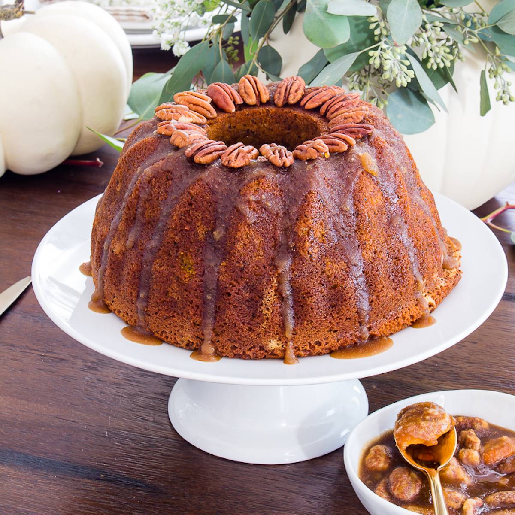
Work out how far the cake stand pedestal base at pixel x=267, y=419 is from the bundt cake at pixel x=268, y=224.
About 14.2 centimetres.
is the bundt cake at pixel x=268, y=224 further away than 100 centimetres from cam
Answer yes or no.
No.
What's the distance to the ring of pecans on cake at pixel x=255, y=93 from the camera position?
About 72.0 centimetres.
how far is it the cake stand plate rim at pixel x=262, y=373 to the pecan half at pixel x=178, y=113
About 18.8 centimetres.
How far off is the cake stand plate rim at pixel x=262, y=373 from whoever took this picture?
About 61.9 centimetres.
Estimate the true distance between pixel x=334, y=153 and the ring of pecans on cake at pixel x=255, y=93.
About 9.5 centimetres.
